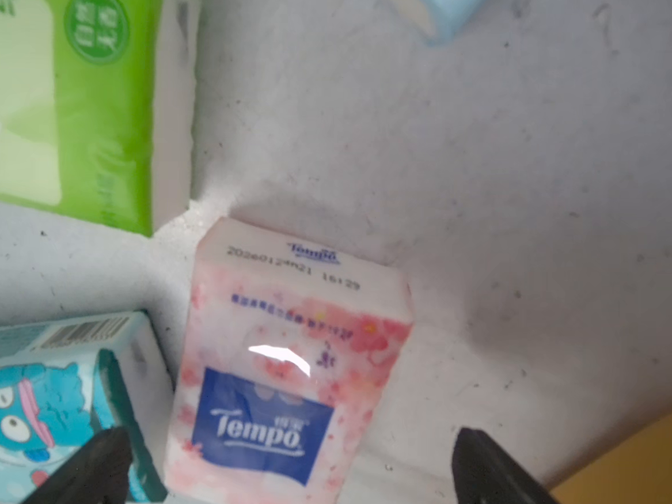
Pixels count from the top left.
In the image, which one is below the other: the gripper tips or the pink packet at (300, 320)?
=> the gripper tips
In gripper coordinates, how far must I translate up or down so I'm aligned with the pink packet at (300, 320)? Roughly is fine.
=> up by 3 cm
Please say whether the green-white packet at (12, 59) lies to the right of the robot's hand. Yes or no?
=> no
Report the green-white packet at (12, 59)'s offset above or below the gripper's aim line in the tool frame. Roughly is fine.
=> up by 8 cm
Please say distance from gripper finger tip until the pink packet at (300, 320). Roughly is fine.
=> ~3 cm
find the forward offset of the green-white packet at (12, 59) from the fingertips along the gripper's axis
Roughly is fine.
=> ~2 cm
